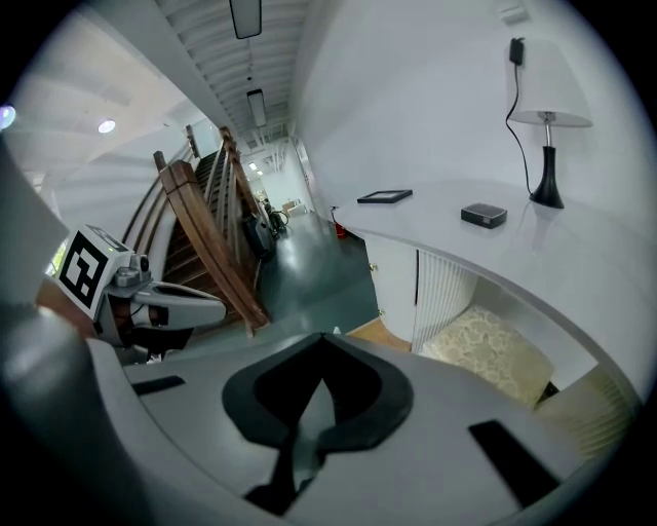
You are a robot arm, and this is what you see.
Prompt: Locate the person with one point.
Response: not in view

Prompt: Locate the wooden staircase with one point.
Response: [211, 226]

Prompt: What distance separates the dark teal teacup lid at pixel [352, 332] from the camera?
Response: not in this picture

